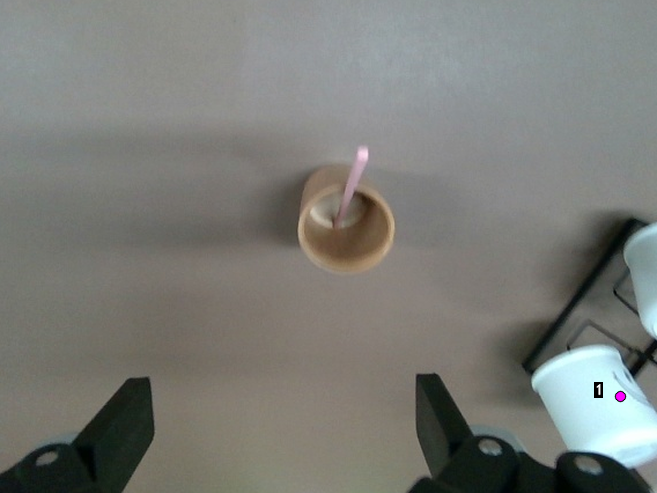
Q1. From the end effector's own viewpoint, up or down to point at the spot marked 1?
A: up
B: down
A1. B: down

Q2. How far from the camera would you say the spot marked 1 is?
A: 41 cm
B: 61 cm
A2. A: 41 cm

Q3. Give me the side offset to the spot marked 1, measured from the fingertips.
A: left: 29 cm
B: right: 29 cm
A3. B: right: 29 cm

